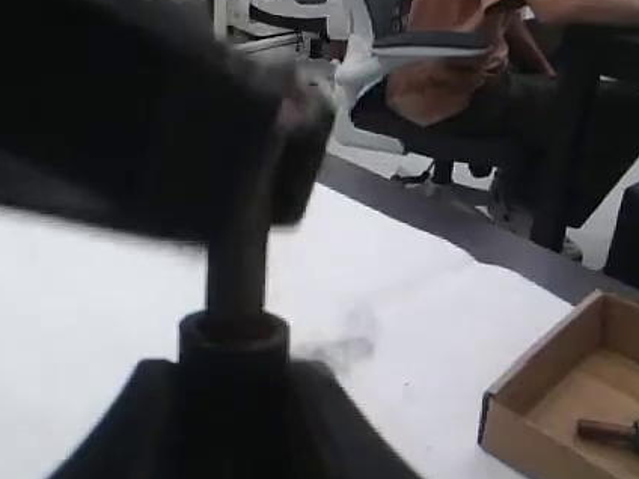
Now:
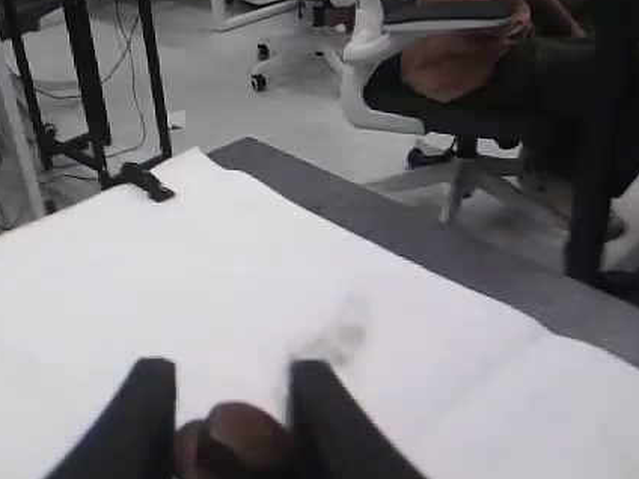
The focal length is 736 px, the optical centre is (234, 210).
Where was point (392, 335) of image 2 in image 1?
[351, 255]
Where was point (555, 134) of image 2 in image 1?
[523, 162]
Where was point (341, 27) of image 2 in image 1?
[335, 61]
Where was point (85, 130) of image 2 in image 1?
hidden
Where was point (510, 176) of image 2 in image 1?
[480, 206]
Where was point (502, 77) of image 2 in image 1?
[478, 106]
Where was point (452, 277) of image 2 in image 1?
[406, 221]
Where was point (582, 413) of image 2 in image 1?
[495, 312]
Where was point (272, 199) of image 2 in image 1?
hidden
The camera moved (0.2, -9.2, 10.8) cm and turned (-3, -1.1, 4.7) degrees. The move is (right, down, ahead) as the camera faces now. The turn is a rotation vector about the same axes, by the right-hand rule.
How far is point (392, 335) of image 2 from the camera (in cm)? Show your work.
In image 1: (351, 255)
Lens distortion: small
Corrected for the turn = (351, 255) rotated by (3, 1.1, -4.7) degrees = (367, 206)
Shift in y = 206 − 335 = -129 px
Pixels from centre = 206 − 210 = -4 px
Depth = (focal length × move down − pixels from centre × move ahead) / shift = (736 × (-9.2) − (-4) × 10.8) / (-129) = (-6771.2 − (-43.2)) / (-129) = -6728 / (-129) = 52.2 cm
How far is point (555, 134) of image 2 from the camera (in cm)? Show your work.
In image 1: (523, 162)
Lens distortion: small
Corrected for the turn = (523, 162) rotated by (3, 1.1, -4.7) degrees = (535, 98)
Shift in y = 98 − 134 = -36 px
Pixels from centre = 98 − 210 = -112 px
Depth = (focal length × move down − pixels from centre × move ahead) / shift = (736 × (-9.2) − (-112) × 10.8) / (-36) = (-6771.2 − (-1209.6)) / (-36) = -5561.6 / (-36) = 154.5 cm
